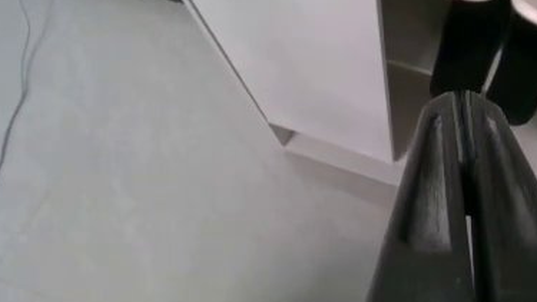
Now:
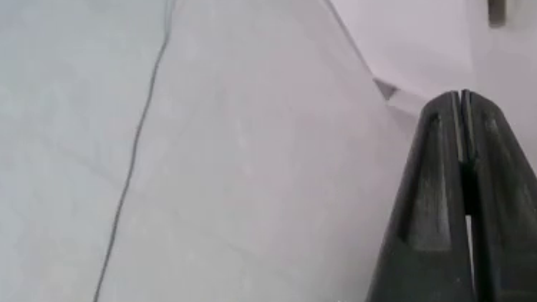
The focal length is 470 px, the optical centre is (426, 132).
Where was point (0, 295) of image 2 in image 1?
out of view
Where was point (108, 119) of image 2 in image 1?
out of view
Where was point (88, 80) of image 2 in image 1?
out of view
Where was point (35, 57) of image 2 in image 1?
out of view
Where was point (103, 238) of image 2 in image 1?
out of view
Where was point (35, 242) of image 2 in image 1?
out of view
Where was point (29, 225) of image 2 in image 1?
out of view
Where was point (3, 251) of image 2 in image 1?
out of view
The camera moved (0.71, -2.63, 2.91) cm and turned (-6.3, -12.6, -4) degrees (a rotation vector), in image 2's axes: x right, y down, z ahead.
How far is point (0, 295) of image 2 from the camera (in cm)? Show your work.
Same point in image 1: out of view, so can't triangulate
Estimated depth ≈ 112.8 cm
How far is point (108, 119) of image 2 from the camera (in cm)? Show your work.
Same point in image 1: out of view, so can't triangulate
Estimated depth ≈ 120.6 cm
